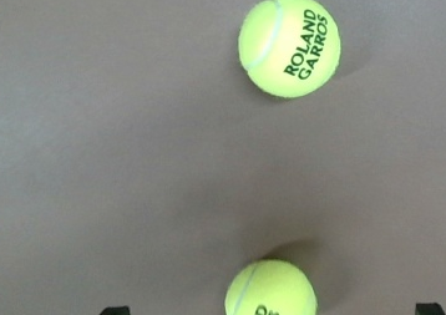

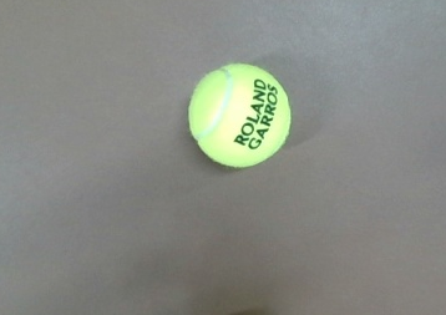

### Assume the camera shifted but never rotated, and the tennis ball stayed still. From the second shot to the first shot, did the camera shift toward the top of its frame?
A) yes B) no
B

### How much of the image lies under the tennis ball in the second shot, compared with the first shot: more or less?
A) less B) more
A

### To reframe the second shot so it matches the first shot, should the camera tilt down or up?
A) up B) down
B

